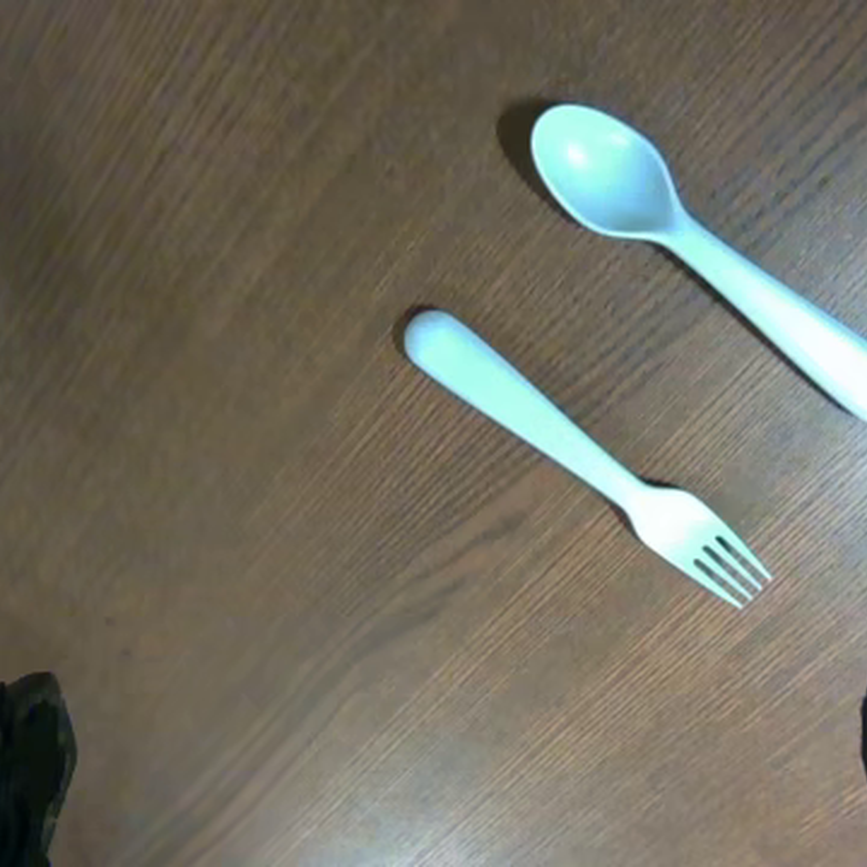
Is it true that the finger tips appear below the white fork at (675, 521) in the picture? yes
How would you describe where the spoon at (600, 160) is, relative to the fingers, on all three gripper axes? right by 5.0 centimetres, up by 4.5 centimetres, forward by 20.1 centimetres
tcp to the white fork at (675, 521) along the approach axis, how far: 18.0 centimetres
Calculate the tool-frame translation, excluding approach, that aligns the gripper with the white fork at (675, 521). right by 8.5 centimetres, down by 8.1 centimetres
